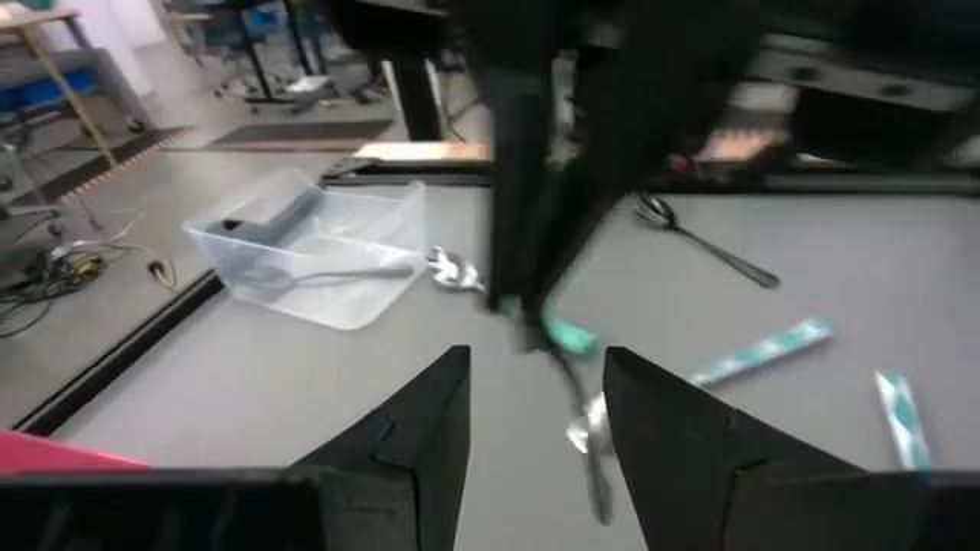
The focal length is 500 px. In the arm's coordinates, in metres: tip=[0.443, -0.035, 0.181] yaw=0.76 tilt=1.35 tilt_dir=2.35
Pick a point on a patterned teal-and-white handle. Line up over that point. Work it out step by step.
Patterned teal-and-white handle: pixel (893, 383)
Where the gripper would land: below the picture
Error right in the picture ≈ 0.217 m
Error up in the picture ≈ 0.137 m
Picture right, in the arm's axes = (cos(yaw), sin(yaw)) = (cos(0.76), sin(0.76)) = (0.725, 0.689)
Picture up, in the arm's axes = (-sin(yaw), cos(yaw)) = (-0.689, 0.725)
Move = error right * picture right + error up * picture up = 0.217 * (0.725, 0.689) + 0.137 * (-0.689, 0.725) = (0.063, 0.249) m
New position = tip + move = (0.443, -0.035) + (0.063, 0.249) = (0.506, 0.214) m
Length of the move = sqrt(0.063^2 + 0.249^2) = 0.257 m
Lined up to begin with (within 0.02 m)? 0.257 >= 0.02, so no
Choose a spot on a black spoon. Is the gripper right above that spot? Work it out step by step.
Black spoon: pixel (654, 211)
Where the gripper would land: below the picture
Error right in the picture ≈ 0.135 m
Error up in the picture ≈ 0.375 m
Picture right, in the arm's axes = (cos(yaw), sin(yaw)) = (cos(0.76), sin(0.76)) = (0.725, 0.689)
Picture up, in the arm's axes = (-sin(yaw), cos(yaw)) = (-0.689, 0.725)
Move = error right * picture right + error up * picture up = 0.135 * (0.725, 0.689) + 0.375 * (-0.689, 0.725) = (-0.160, 0.365) m
New position = tip + move = (0.443, -0.035) + (-0.160, 0.365) = (0.283, 0.330) m
Length of the move = sqrt((-0.160)^2 + 0.365^2) = 0.399 m
Lined up (within 0.02 m)? 0.399 >= 0.02, so no
